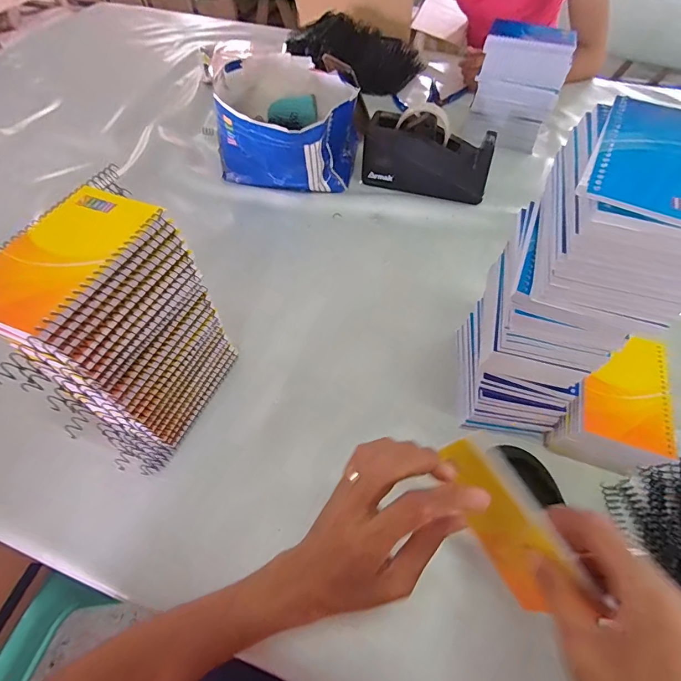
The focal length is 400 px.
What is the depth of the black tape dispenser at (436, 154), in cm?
62.9
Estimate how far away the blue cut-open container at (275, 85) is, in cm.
65.2
